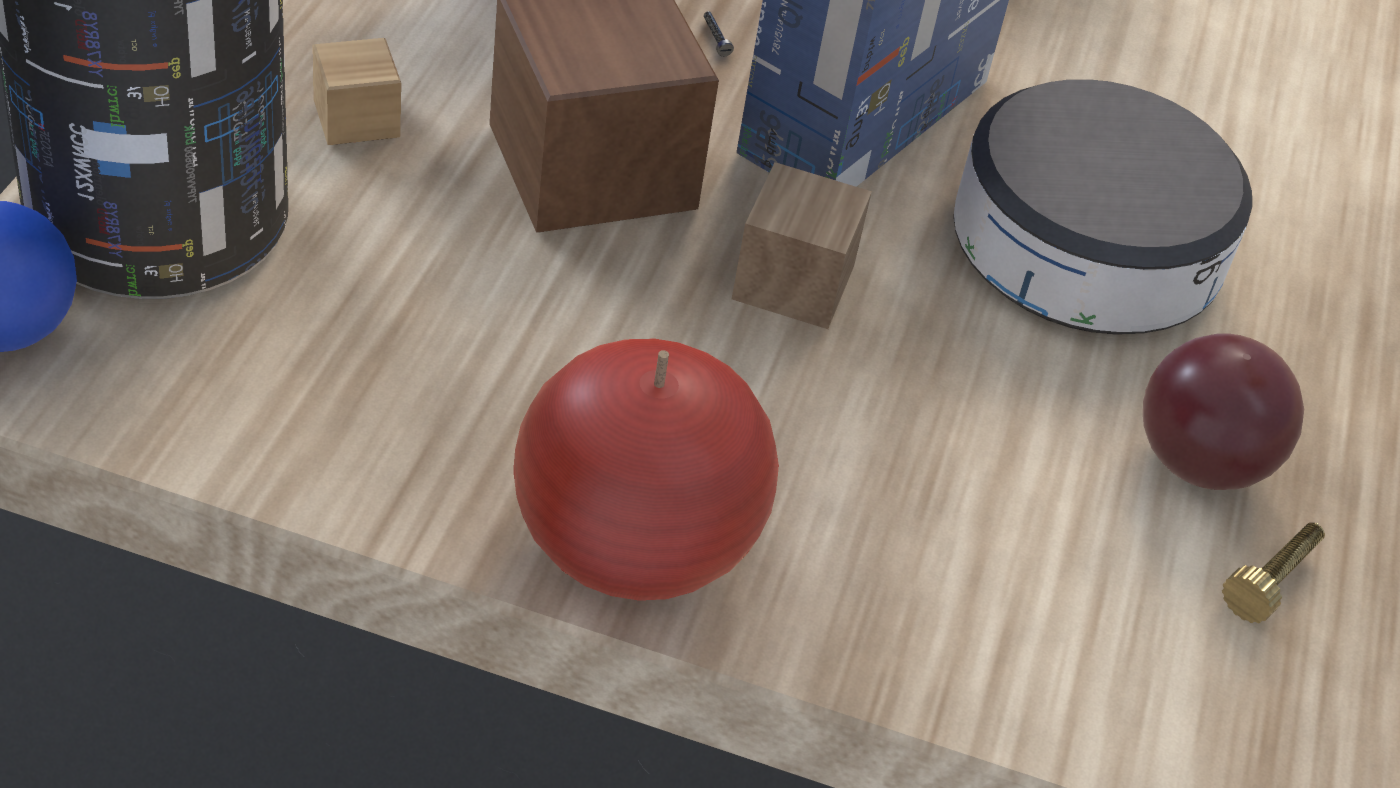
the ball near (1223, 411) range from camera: 547 mm
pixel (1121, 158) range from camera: 618 mm
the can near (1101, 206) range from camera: 601 mm
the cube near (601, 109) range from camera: 588 mm
